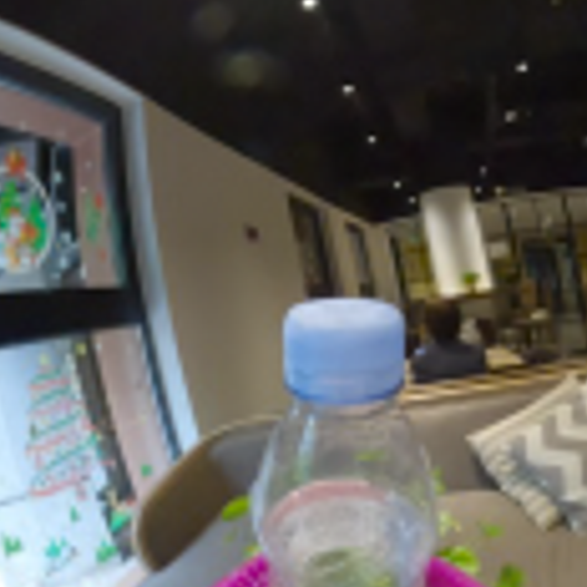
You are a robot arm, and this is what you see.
> Give a pixel on the zigzag cushion, and its distance along the optical axis in feet. It may not be in the frame, in which case answer "n/a".
(569, 442), 3.3 ft
> How far away from the viewer does point (43, 508) sit in feet? Reply in plain English.
In camera coordinates, point (43, 508) has a depth of 3.4 ft.
> Between point (123, 240) and point (402, 78), which is at greater depth? Reply in plain English.
For point (123, 240) versus point (402, 78), the deeper object is point (402, 78).
